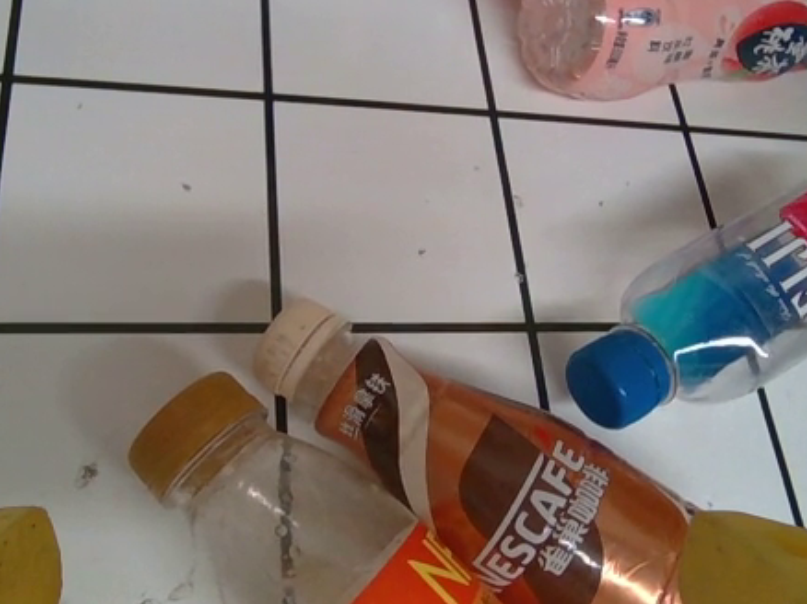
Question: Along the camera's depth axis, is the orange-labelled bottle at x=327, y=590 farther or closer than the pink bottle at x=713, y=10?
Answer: Closer.

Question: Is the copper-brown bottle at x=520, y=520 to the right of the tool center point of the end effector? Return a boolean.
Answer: True

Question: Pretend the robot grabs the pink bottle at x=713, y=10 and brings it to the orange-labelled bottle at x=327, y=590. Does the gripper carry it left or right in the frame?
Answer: Left.

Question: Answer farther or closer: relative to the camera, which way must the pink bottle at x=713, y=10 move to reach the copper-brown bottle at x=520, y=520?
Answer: Closer.

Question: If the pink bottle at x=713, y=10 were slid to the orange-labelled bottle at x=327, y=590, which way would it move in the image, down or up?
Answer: Down.

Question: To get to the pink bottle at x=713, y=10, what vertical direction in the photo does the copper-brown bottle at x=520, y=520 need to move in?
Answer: Up.

